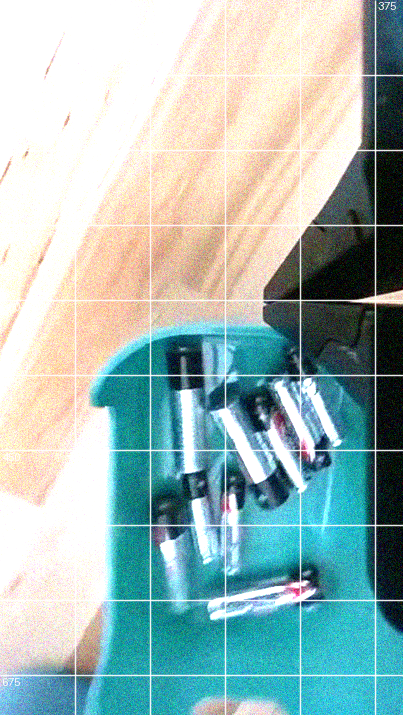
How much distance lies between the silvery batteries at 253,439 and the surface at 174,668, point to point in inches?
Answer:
4.0 inches
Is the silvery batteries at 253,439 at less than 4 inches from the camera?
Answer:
nope
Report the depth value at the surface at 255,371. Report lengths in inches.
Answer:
6.3 inches
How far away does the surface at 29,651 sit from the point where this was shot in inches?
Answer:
8.1 inches
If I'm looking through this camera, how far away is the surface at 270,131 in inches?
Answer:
5.7 inches
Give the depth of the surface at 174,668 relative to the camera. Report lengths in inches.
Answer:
6.8 inches
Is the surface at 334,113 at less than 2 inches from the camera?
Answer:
nope
